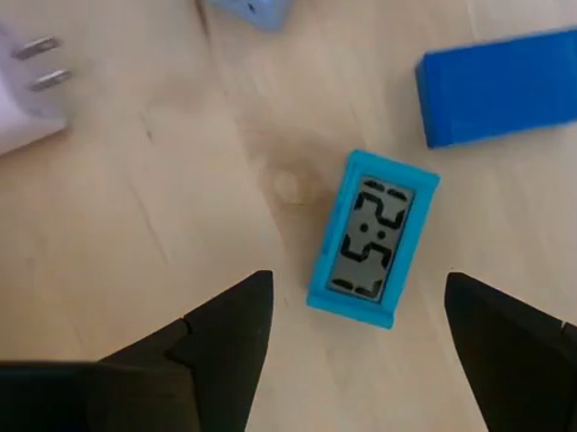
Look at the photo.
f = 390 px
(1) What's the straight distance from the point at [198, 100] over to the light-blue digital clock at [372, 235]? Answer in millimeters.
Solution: I'd say 90 mm.
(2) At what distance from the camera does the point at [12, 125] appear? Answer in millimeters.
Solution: The point at [12, 125] sits about 147 mm away.
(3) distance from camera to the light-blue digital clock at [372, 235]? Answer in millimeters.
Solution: The depth is 151 mm.
